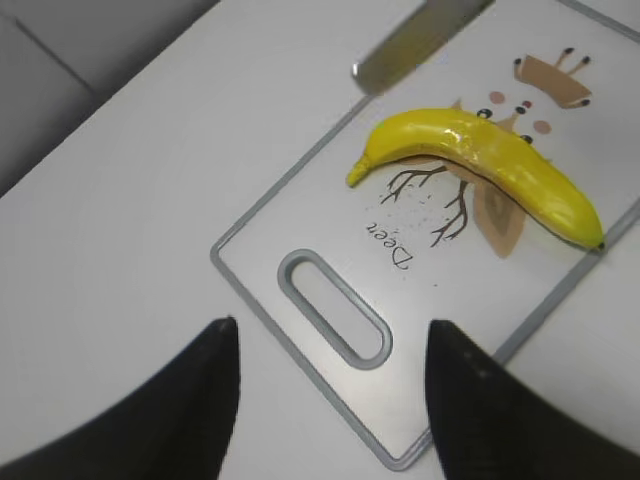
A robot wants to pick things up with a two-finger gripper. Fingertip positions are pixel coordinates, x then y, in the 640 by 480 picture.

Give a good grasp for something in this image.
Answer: [[471, 206], [508, 116]]

